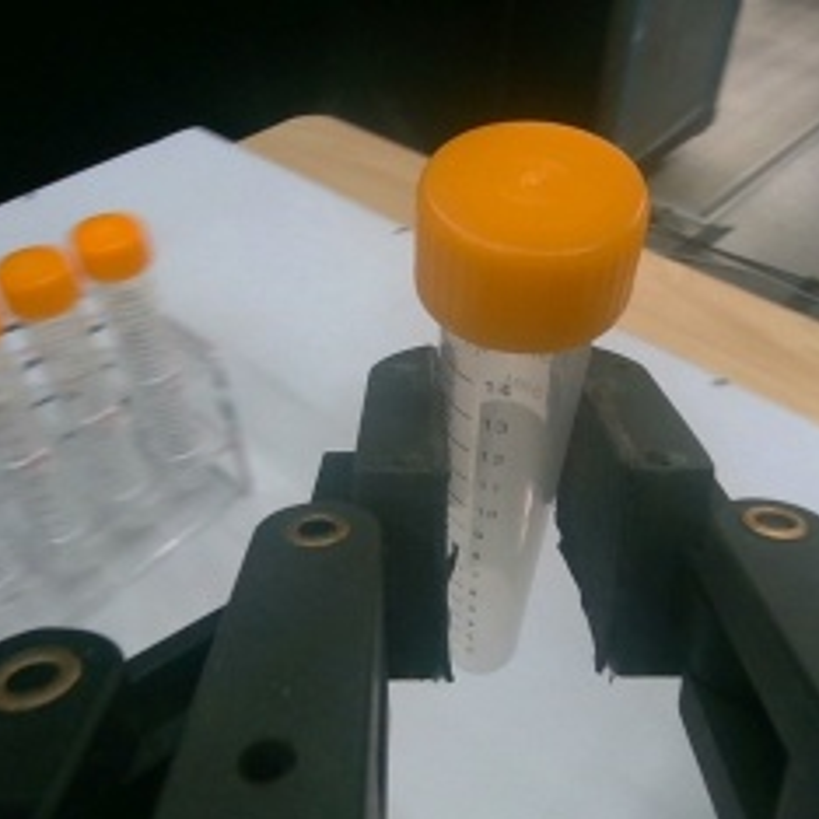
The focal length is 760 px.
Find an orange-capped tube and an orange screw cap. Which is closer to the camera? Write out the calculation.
Orange-capped tube: pixel (533, 194), depth ≈ 6.2 cm
Orange screw cap: pixel (33, 271), depth ≈ 20.2 cm
Comparison: 6.2 < 20.2
Answer: orange-capped tube
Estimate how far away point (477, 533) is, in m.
0.097
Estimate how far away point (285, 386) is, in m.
0.347
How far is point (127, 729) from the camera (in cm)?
6.1
